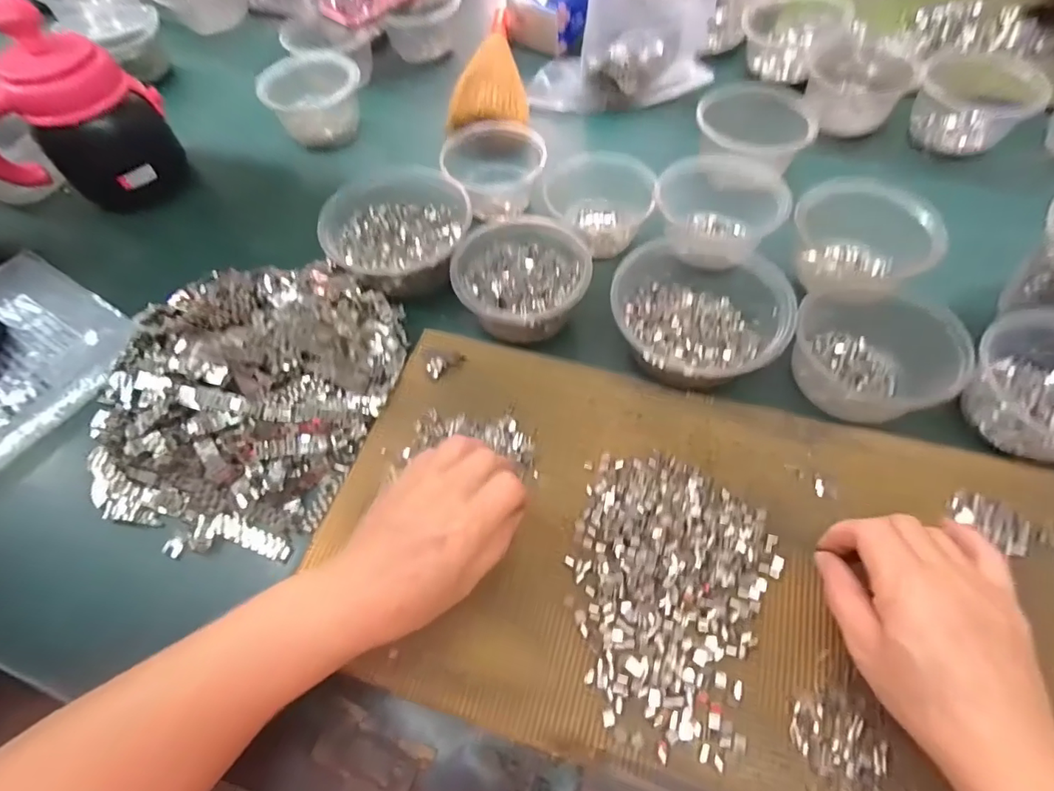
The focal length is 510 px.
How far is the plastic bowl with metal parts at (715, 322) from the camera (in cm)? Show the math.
Edge pixels: (611, 310), (797, 310)
Physical size ≈ 15.3 cm
Size in the image = 797 - 611 = 186 px
Depth = focal length · physical size / size in the image = 510 · 15.3 / 186 = 42.0 cm
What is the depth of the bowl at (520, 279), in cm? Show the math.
Edge pixels: (450, 279), (591, 279)
Physical size ≈ 12.5 cm
Size in the image = 591 - 450 = 141 px
Depth = focal length · physical size / size in the image = 510 · 12.5 / 141 = 45.2 cm
